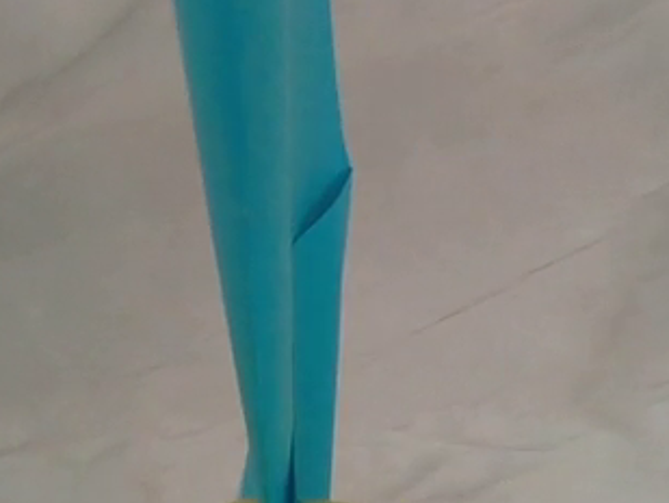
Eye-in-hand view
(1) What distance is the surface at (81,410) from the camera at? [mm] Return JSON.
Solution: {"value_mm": 267}
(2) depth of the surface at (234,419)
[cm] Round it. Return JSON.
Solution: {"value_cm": 27}
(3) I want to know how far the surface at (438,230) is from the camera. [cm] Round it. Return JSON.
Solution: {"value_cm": 28}
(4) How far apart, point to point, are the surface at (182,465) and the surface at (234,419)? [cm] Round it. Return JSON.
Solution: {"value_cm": 2}
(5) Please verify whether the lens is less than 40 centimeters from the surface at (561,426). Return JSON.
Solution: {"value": true}
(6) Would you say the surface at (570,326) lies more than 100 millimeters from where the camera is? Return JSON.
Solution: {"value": true}
